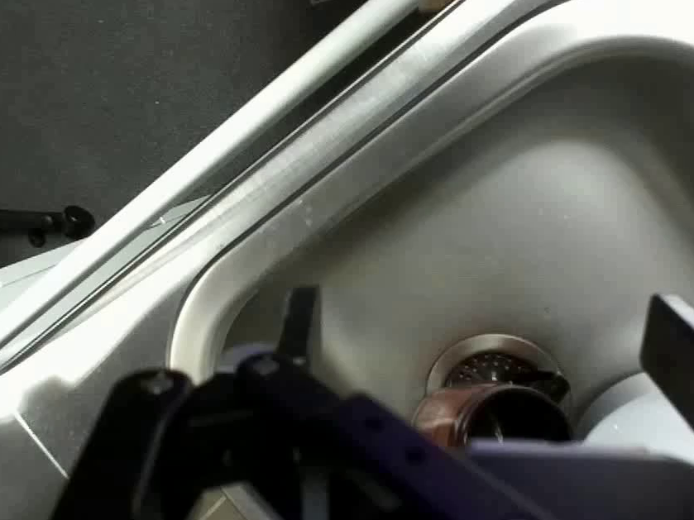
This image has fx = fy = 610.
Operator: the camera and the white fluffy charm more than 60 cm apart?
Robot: white fluffy charm not visible
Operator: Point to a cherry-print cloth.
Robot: cherry-print cloth not found
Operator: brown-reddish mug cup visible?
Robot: yes
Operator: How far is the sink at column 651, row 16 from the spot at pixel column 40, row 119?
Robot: 134.2 cm
